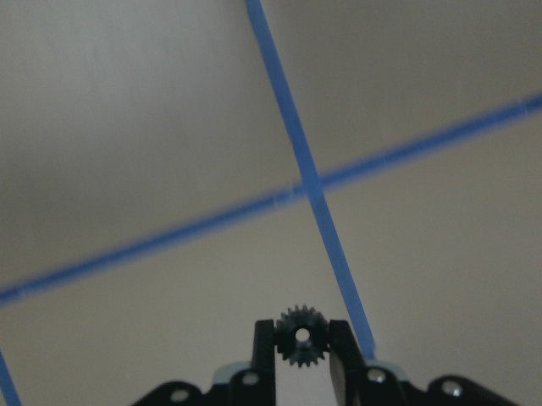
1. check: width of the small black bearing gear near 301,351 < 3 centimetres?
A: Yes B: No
A
